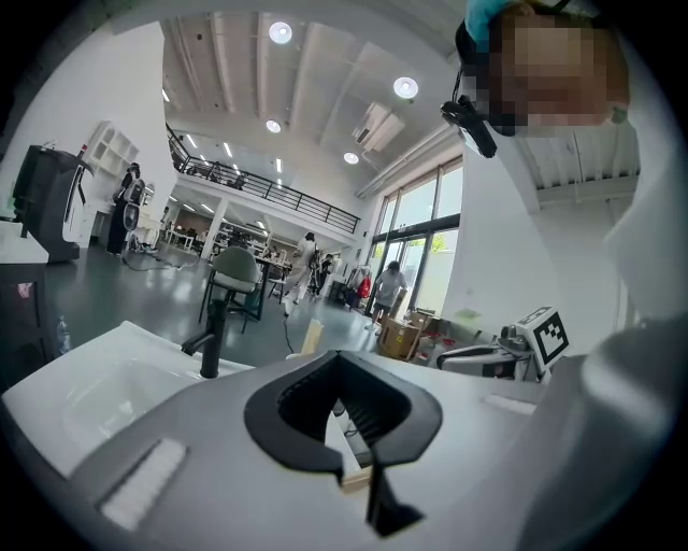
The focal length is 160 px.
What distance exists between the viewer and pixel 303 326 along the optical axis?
2277mm

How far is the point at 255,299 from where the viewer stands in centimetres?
200.7

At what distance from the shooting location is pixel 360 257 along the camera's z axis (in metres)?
5.794

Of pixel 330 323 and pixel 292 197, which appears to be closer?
pixel 330 323

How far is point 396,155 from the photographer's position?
15.538ft

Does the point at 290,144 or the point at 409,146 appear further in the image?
the point at 290,144

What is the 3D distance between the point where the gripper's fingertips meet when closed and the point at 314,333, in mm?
330

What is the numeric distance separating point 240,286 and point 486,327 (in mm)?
2996

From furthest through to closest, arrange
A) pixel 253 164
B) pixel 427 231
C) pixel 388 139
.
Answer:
pixel 253 164, pixel 388 139, pixel 427 231

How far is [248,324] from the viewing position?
65.43 inches

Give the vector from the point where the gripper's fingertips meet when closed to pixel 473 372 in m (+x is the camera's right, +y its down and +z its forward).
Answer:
(0.171, 0.082, 0.047)

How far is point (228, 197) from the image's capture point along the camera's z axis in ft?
16.513

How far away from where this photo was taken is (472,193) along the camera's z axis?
7.495 ft

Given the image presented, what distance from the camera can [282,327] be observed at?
76.39 inches

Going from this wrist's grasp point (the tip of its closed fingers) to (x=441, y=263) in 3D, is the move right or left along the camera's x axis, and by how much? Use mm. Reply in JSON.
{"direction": "right", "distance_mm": 2114}

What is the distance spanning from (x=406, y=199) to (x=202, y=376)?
5.772m

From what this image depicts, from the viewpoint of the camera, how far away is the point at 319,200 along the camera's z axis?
633.7 centimetres

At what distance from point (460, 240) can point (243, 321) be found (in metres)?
3.454

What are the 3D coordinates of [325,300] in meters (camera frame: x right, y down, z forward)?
(-0.441, 0.975, 5.261)

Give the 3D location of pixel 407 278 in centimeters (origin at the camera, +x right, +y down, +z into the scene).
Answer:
(169.9, 17.2, 378.4)

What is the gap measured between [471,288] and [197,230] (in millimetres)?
9277

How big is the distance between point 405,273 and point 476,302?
2.090 meters

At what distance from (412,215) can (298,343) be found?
440.3 cm

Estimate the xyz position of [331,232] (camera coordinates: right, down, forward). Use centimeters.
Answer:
(-27.9, -153.4, 638.9)

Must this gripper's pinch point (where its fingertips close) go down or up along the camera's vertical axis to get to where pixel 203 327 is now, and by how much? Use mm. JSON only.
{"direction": "down", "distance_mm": 467}

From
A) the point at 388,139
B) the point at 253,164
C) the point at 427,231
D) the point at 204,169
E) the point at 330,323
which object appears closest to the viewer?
the point at 330,323

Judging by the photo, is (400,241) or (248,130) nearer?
(400,241)
